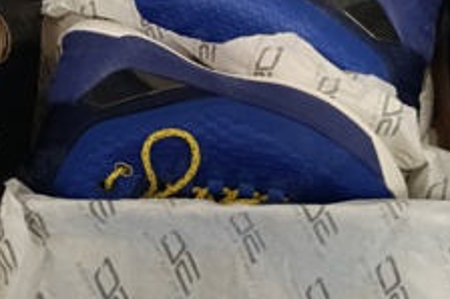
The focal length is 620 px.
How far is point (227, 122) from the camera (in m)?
0.409
